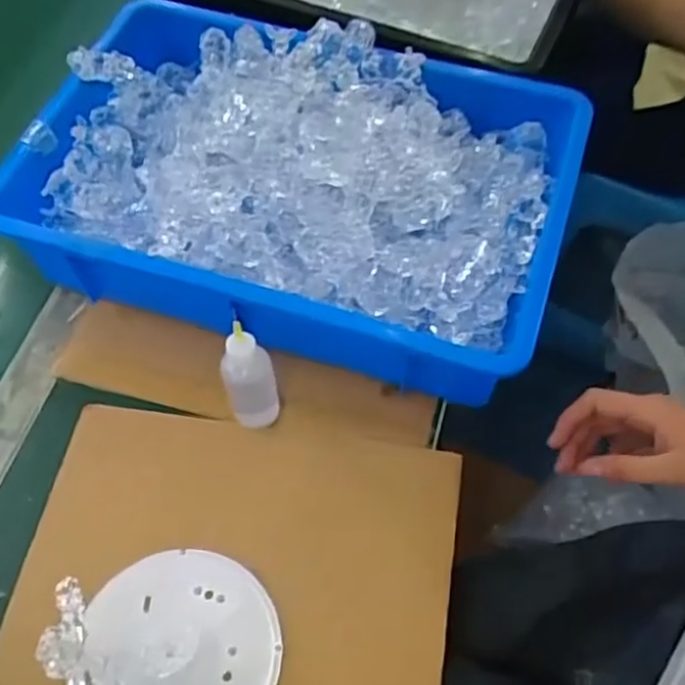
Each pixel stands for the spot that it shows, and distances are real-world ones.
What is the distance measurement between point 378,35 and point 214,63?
0.467 feet

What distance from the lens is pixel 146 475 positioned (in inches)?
19.65

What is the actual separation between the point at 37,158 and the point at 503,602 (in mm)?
520

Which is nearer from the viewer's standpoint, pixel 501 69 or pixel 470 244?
pixel 470 244

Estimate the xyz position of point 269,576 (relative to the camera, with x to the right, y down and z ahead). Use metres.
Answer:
(-0.051, 0.164, 0.483)

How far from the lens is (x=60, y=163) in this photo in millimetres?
570

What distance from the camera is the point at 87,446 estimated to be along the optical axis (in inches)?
20.02

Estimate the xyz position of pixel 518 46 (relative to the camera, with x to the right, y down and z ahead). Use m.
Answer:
(0.172, -0.289, 0.691)

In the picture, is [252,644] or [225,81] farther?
[225,81]

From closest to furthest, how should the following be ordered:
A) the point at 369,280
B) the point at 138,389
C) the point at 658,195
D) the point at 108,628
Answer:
the point at 108,628 < the point at 369,280 < the point at 138,389 < the point at 658,195

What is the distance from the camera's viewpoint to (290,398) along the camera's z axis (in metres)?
0.530

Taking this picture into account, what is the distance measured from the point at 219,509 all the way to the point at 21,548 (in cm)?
13.7

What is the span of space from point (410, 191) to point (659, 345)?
62.6 cm

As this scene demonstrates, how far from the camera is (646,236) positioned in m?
0.999

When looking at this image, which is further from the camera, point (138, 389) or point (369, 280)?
point (138, 389)

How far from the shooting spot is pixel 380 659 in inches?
18.03

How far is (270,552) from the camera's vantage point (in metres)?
0.489

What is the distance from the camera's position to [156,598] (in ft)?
1.484

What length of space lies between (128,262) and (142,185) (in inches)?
4.22

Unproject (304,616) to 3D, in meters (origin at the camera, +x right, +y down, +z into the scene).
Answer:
(-0.026, 0.188, 0.472)

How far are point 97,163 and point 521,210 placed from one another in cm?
34.5

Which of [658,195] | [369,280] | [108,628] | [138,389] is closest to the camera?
[108,628]

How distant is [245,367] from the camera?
46.9cm
